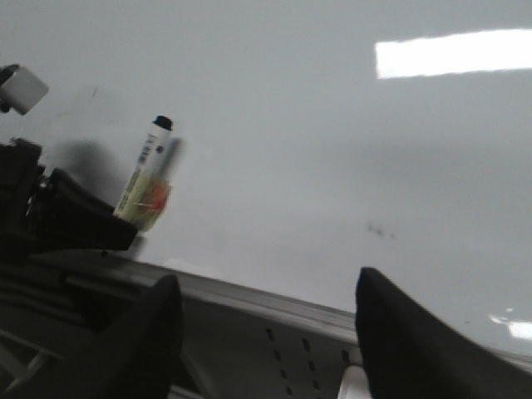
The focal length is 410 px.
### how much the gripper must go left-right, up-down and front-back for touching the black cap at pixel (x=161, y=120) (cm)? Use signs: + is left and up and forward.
[8.6, 0.7, 23.8]

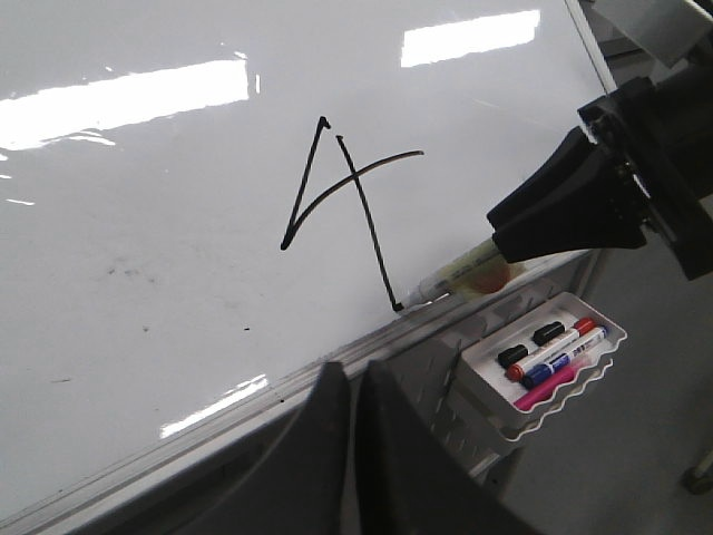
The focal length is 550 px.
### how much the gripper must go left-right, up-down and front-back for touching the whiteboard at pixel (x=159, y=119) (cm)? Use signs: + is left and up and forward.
[10.8, 2.9, 22.1]

